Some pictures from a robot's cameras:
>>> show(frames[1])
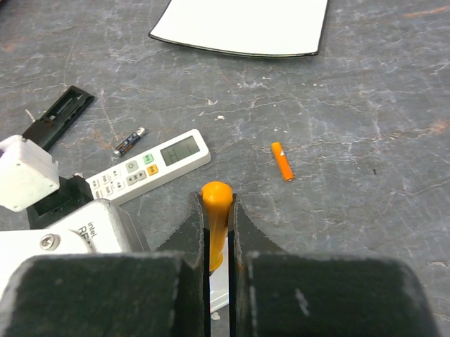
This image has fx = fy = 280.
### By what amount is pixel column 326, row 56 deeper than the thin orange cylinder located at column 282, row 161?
6.0 centimeters

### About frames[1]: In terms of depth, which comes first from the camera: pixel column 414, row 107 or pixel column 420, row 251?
pixel column 420, row 251

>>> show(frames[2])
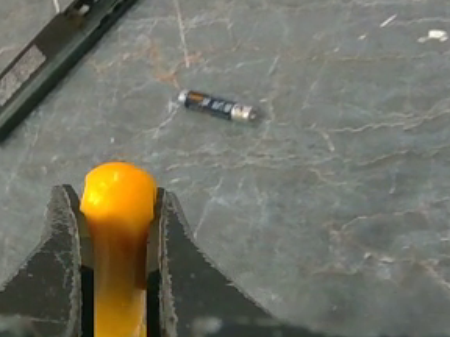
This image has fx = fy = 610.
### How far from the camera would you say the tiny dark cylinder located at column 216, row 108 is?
30.0 centimeters

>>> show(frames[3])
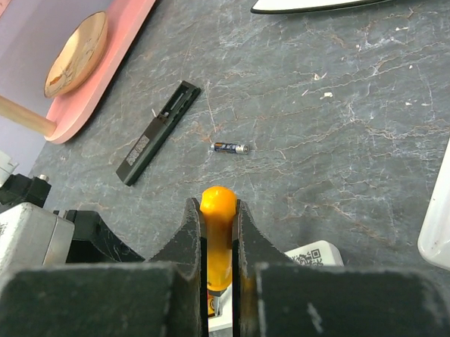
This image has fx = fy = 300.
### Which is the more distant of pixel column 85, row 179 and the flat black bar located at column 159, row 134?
pixel column 85, row 179

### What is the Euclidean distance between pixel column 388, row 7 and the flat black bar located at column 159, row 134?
26.5 centimeters

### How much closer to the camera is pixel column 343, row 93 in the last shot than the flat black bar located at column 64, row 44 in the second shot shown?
10.9 centimeters

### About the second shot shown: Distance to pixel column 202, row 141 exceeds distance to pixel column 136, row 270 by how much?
17.4 centimeters

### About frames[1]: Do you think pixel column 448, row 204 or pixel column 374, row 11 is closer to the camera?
pixel column 448, row 204

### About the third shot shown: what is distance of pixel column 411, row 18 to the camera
24.0 centimeters

